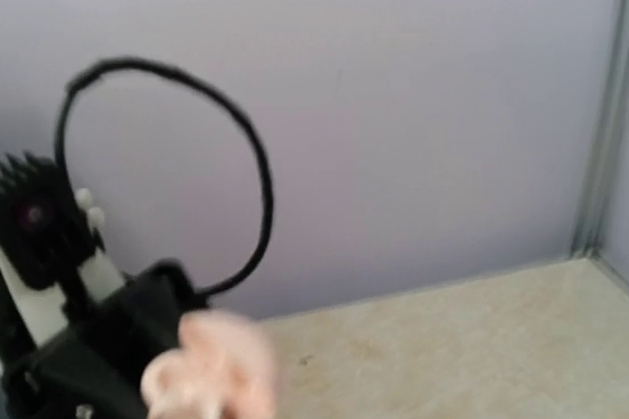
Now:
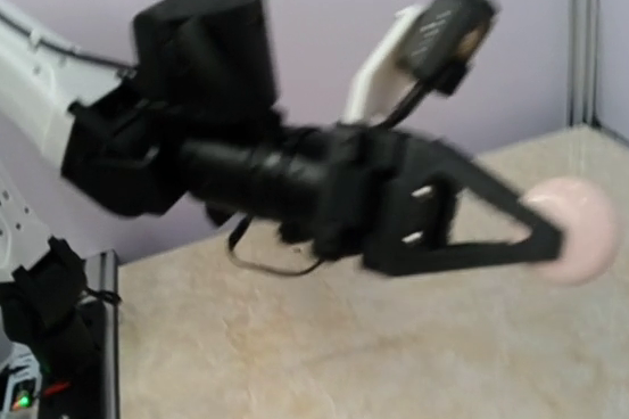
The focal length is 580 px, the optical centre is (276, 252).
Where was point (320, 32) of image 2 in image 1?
[353, 146]
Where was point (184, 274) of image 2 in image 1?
hidden
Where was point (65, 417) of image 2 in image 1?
out of view
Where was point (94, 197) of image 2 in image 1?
moved
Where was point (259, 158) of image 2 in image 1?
moved
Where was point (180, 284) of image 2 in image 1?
hidden
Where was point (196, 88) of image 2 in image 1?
moved
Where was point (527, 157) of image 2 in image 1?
[529, 288]
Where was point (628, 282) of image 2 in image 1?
out of view
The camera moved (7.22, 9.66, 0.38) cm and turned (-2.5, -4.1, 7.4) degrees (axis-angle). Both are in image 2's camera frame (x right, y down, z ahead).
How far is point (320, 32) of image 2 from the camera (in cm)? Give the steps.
Same point in image 1: (353, 146)
Lens distortion: too large to triangulate
Estimated depth ~ 69.9 cm
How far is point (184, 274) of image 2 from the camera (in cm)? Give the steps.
Same point in image 1: hidden, so can't triangulate
Estimated depth ~ 70.3 cm
